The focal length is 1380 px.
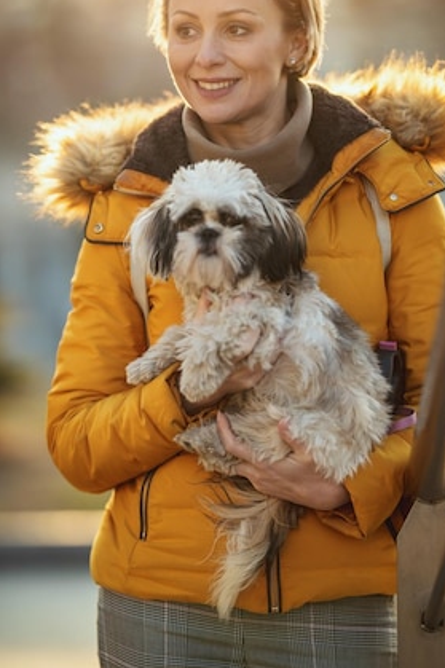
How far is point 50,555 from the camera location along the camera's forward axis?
306 inches

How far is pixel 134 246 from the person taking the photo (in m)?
2.31

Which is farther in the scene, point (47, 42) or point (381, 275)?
point (47, 42)

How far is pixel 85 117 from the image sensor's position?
2.59 meters

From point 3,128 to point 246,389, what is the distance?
1079 cm

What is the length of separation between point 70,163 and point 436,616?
999 mm

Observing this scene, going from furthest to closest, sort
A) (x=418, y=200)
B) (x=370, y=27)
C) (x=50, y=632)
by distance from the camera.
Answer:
(x=370, y=27), (x=50, y=632), (x=418, y=200)

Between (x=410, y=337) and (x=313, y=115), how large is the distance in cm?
42

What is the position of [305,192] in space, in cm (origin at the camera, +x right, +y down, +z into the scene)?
(14, -24, 238)

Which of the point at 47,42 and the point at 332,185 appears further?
the point at 47,42

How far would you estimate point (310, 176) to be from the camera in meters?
2.39

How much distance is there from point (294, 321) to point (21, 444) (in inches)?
377

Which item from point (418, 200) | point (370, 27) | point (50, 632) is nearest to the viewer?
point (418, 200)

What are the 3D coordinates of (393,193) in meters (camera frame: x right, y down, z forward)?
(0.28, -0.23, 2.27)

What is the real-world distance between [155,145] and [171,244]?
0.21 metres

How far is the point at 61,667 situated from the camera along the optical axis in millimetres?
5919

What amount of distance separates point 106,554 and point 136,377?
1.00 feet

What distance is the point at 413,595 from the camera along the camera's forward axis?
2038 mm

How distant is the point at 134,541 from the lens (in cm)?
231

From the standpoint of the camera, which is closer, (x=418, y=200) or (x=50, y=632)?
(x=418, y=200)

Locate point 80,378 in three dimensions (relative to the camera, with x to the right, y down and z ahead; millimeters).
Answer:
(-243, 76, 2377)

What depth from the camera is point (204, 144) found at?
2.35m

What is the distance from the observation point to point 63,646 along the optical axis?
6.16 metres
